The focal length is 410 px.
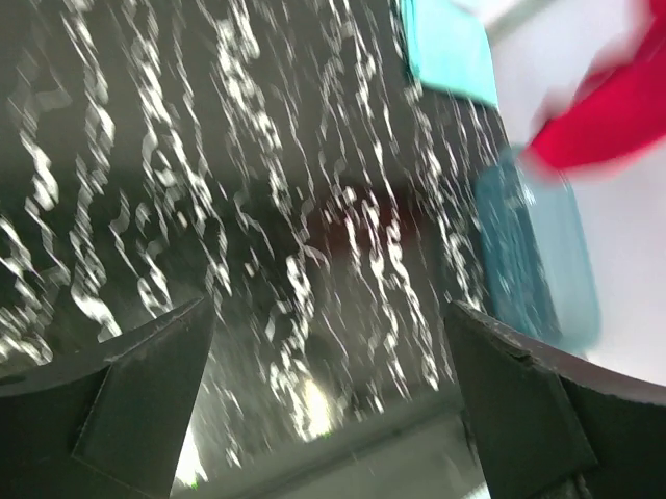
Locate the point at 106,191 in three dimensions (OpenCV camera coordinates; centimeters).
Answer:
(-22.4, -6.1, 39.6)

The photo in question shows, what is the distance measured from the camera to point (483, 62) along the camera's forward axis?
0.83 meters

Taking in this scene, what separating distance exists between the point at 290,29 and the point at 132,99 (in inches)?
10.51

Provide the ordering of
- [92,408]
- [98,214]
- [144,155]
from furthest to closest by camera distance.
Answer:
[144,155], [98,214], [92,408]

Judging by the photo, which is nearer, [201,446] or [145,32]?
[201,446]

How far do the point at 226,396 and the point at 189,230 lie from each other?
178mm

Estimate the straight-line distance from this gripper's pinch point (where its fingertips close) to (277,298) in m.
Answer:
0.33

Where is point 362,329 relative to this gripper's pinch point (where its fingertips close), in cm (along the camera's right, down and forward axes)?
(3.9, 8.0, 38.2)

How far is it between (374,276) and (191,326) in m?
0.45

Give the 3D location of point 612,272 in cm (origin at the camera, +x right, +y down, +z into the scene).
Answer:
(52.6, 3.7, 76.0)

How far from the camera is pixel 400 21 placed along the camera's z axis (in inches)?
28.98

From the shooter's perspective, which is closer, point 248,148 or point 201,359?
point 201,359

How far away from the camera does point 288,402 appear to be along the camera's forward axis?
45.1 centimetres

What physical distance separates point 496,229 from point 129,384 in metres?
0.74

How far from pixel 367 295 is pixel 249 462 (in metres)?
0.25

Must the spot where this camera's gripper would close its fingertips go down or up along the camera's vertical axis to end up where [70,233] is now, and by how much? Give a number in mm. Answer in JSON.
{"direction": "up", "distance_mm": 38}

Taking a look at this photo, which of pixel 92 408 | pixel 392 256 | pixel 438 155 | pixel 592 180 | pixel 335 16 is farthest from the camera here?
pixel 592 180

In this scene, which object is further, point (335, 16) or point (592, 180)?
point (592, 180)

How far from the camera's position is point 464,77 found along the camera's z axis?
781mm

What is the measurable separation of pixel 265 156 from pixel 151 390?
0.44 metres

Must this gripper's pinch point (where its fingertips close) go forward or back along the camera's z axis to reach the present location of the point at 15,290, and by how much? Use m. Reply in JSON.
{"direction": "forward", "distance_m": 0.189}

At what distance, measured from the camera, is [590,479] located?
0.224 ft

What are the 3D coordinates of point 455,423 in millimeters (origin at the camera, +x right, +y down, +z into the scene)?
(174, 245, 580)

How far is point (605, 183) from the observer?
0.76 meters

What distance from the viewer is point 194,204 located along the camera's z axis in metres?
0.44

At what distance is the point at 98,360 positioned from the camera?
8.4cm

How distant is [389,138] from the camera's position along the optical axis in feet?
2.12
